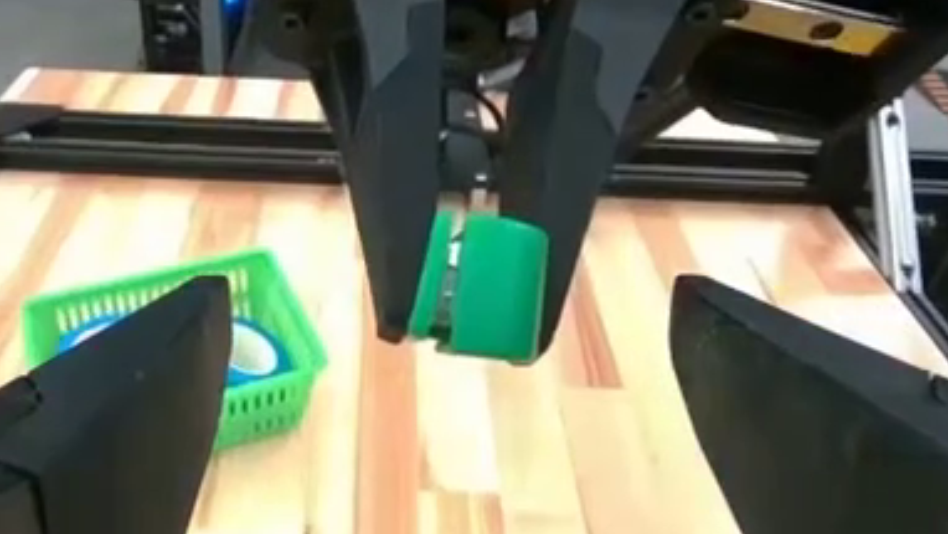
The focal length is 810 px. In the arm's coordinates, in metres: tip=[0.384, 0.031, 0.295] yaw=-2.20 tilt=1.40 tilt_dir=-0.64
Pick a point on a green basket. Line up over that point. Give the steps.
Green basket: pixel (264, 406)
Going straight down, the gripper lands at: (456, 309)
Gap right in the image ~ -0.066 m
Gap up in the image ~ 0.234 m (measured parallel to the ground, though from here the point appears below the landing spot)
Image right, in the arm's axes = (cos(yaw), sin(yaw)) = (cos(-2.20), sin(-2.20)) = (-0.589, -0.808)
Image up, in the arm's axes = (-sin(yaw), cos(yaw)) = (0.808, -0.589)
Move = gap right * image right + gap up * image up = -0.066 * (-0.589, -0.808) + 0.234 * (0.808, -0.589) = (0.228, -0.084) m
Target = tip + move = (0.384, 0.031) + (0.228, -0.084) = (0.612, -0.053) m
Length of the move = sqrt(0.228**2 + (-0.084)**2) = 0.243 m
Lined up to begin with (within 0.02 m)? 0.243 >= 0.02, so no
